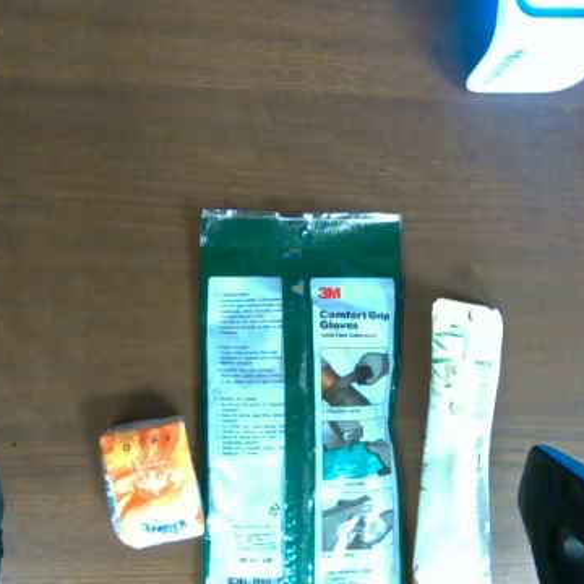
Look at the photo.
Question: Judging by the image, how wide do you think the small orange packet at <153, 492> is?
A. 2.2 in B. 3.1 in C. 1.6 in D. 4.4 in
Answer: A.

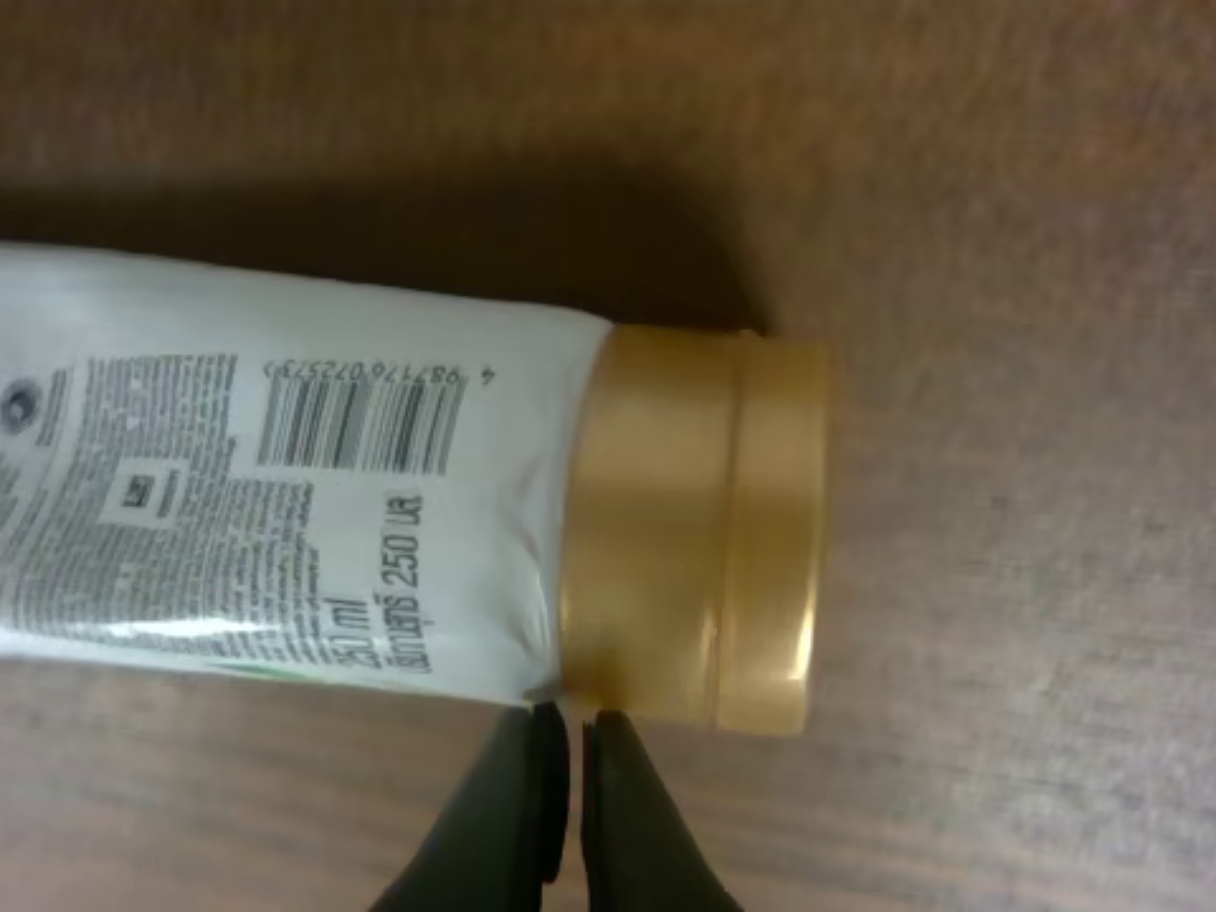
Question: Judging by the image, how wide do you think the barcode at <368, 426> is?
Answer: 0.5 in

